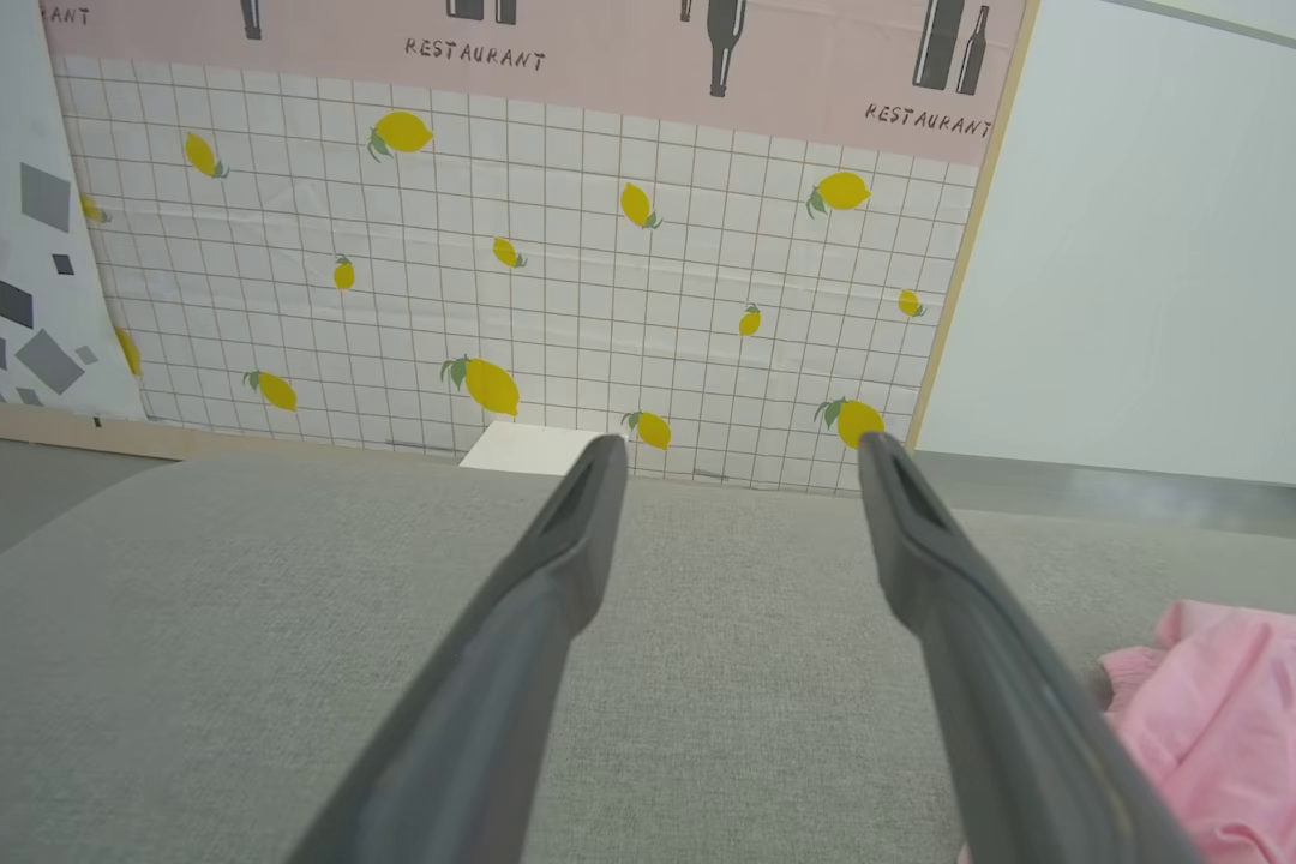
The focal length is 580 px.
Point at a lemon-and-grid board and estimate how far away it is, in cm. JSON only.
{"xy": [413, 262], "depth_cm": 82.6}
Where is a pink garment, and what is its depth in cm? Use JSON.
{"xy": [1251, 721], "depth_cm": 20.4}
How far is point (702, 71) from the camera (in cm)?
73.4
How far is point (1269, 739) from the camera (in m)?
0.20
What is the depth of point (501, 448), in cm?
87.6
